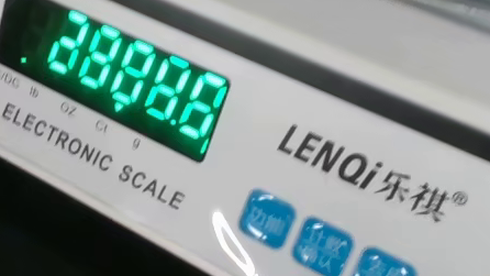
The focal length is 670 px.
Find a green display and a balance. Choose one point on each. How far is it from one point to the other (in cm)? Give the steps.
Green display: at (146, 88), depth ≈ 19.0 cm
Balance: at (271, 67), depth ≈ 17.3 cm
Offset in the image plane ≈ 3.4 cm
Depth offset = 19.0 − 17.3 = 1.7 cm
Total distance = √(offset in the image plane² + depth offset²) = √(3.4² + 1.7²) = 3.8 cm
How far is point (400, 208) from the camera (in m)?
0.16
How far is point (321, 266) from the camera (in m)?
0.17
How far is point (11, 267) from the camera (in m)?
0.22
